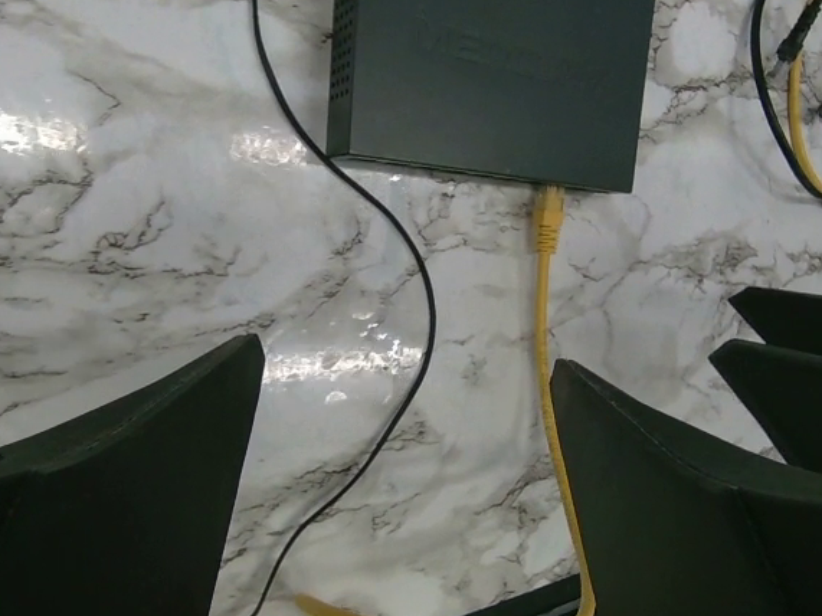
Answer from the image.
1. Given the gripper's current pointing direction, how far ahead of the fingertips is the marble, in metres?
About 0.072 meters
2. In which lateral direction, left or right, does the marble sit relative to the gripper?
Left
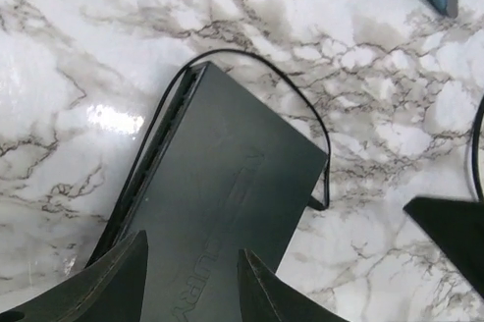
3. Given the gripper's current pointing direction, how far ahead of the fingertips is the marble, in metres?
About 0.076 meters
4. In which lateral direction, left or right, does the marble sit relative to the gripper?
Left
